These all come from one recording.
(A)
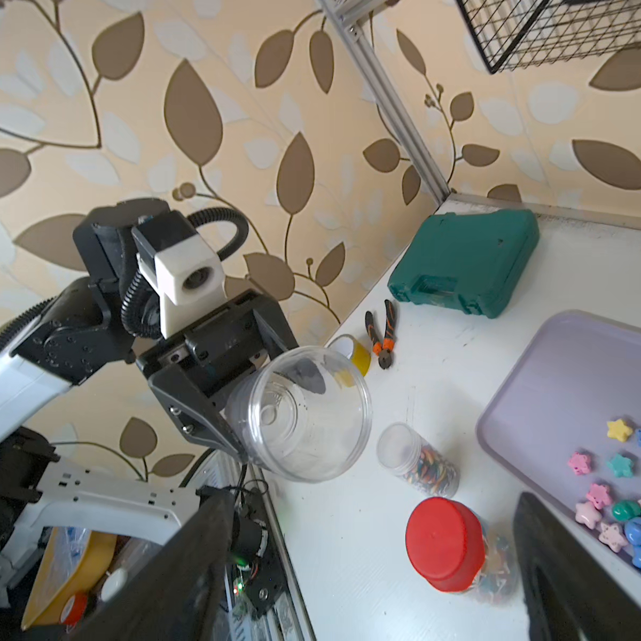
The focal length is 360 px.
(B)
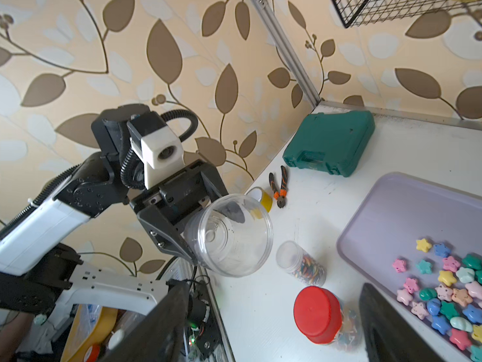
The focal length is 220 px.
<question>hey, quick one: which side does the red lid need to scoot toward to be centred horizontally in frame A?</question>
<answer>left</answer>
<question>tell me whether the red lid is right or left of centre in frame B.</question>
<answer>right</answer>
